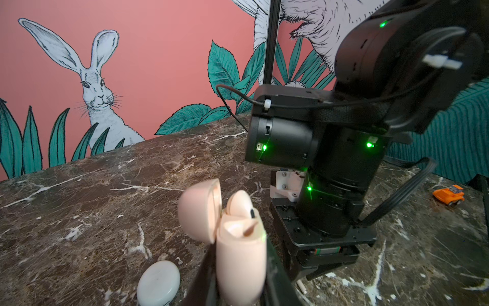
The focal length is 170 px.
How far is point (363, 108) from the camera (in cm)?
12.2
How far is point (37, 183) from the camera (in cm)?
37.0
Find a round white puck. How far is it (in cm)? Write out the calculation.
Pixel: (158, 283)
Edges: (138, 283), (179, 283)
Apparent size = 179 - 138 = 41 px
Real size: about 4.9 cm
Depth = focal length * real size / apparent size = 170 * 4.9 / 41 = 20.3 cm
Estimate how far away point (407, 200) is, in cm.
36.5
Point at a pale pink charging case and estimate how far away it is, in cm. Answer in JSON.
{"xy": [239, 246], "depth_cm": 6.3}
